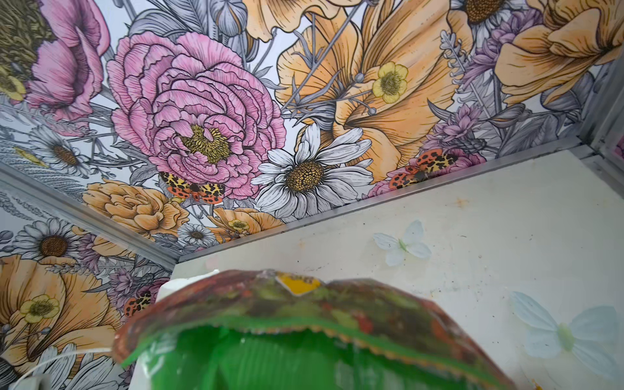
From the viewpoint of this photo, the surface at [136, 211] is 64.8 cm away.
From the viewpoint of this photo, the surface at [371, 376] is 6.3 cm away.
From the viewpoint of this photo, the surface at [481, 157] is 49.4 cm away.
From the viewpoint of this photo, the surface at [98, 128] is 44.8 cm away.
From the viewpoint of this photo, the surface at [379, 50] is 34.1 cm away.
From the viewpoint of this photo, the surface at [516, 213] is 40.3 cm away.
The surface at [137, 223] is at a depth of 69.2 cm.
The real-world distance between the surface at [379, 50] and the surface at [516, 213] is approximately 36.9 cm.
